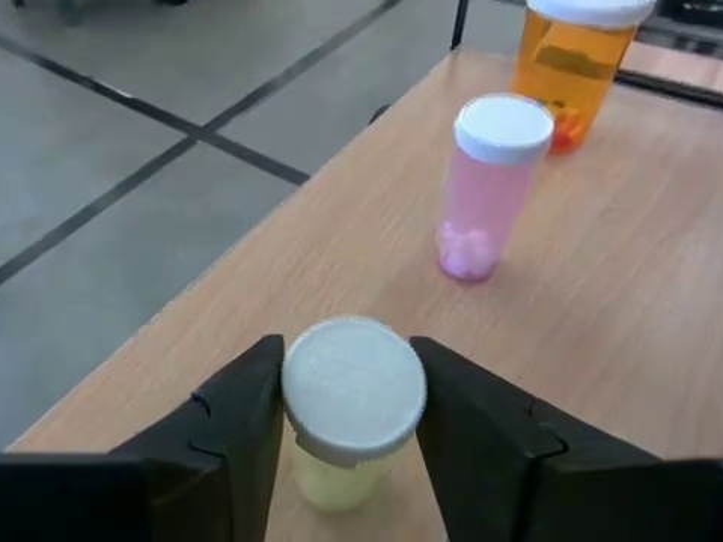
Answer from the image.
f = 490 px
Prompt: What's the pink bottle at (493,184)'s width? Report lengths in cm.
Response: 2.6 centimeters

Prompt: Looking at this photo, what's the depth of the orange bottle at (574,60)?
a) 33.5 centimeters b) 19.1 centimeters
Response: b

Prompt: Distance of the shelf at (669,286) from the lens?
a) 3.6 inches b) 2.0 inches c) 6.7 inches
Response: c

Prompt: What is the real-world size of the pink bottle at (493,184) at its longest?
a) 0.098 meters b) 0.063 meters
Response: b

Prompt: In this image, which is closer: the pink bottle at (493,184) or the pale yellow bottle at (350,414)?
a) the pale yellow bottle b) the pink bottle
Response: a

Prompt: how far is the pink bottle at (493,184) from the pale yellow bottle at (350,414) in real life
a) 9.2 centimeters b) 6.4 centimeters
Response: a

